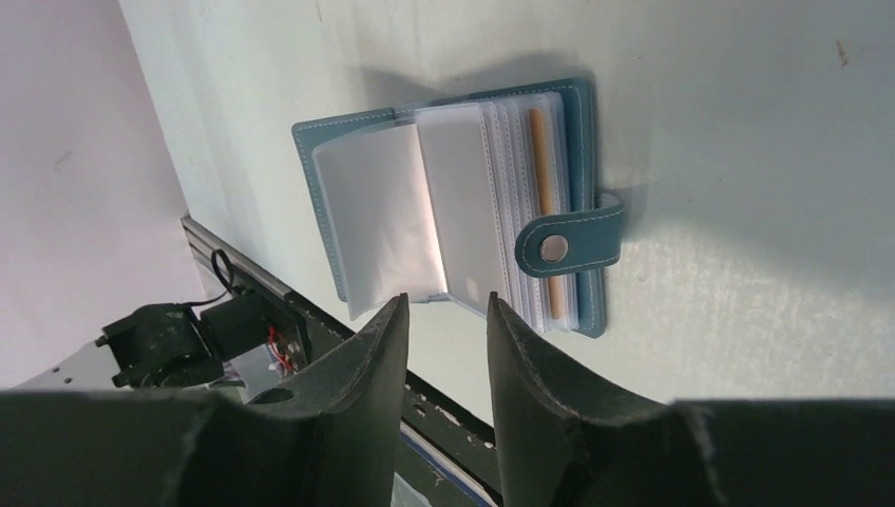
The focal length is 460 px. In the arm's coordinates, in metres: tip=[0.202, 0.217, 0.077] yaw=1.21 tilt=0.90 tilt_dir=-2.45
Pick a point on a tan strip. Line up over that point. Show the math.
Tan strip: at (538, 160)
Spot straight below the gripper: (520, 266)
Gap right in the picture ≈ -0.007 m (measured in the arm's xy plane; from this camera angle, the point appears right of the landing spot)
Gap up in the picture ≈ 0.037 m
Picture right, in the arm's axes = (cos(yaw), sin(yaw)) = (cos(1.21), sin(1.21)) = (0.353, 0.936)
Picture up, in the arm's axes = (-sin(yaw), cos(yaw)) = (-0.936, 0.353)
Move = gap right × picture right + gap up × picture up = -0.007 × (0.353, 0.936) + 0.037 × (-0.936, 0.353) = (-0.037, 0.007) m
New position = tip + move = (0.202, 0.217) + (-0.037, 0.007) = (0.165, 0.224) m
Length of the move = √((-0.037)² + 0.007²) = 0.038 m
Lined up before the move (within 0.02 m)? 0.038 ≥ 0.02, so no
